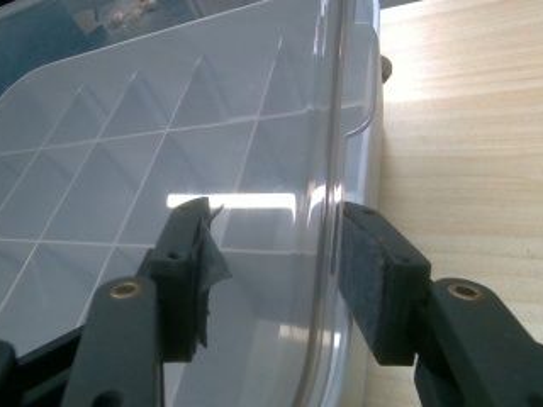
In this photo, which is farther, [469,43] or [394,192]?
[469,43]

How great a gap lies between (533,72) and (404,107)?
0.233ft

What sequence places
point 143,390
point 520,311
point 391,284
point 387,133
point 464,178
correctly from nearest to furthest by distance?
point 143,390 < point 391,284 < point 520,311 < point 464,178 < point 387,133

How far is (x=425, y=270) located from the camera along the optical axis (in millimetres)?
72

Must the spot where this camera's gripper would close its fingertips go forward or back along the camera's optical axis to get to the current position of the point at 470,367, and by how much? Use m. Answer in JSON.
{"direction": "back", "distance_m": 0.059}

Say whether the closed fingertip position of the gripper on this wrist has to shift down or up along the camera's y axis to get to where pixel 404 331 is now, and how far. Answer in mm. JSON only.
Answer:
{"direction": "down", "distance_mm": 18}

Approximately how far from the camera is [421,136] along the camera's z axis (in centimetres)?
22.9

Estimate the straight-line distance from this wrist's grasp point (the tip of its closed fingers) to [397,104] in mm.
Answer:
175

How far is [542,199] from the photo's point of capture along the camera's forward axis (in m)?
0.186

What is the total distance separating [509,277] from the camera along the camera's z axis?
0.564 feet

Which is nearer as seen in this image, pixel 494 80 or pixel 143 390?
pixel 143 390

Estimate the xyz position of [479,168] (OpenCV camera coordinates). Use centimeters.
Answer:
(11.0, -1.9, 20.5)

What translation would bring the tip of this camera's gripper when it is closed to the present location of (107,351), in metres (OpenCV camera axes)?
(-0.023, 0.016, -0.060)

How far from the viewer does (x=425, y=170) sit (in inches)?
8.49

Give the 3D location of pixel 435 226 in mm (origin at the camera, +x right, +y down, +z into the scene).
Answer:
(83, 12, 196)

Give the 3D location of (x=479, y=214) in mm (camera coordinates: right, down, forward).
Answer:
(103, 5, 192)

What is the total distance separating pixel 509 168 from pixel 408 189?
49mm

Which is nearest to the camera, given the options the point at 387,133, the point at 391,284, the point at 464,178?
the point at 391,284

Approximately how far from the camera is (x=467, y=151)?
21.4 centimetres

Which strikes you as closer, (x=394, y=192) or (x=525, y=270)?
(x=525, y=270)

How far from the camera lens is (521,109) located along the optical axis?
0.714 ft

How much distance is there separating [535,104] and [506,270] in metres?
0.104

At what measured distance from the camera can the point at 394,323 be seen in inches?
2.89

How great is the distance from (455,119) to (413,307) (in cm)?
18.9

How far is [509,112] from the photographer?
0.219 metres

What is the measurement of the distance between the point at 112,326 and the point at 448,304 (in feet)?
0.187
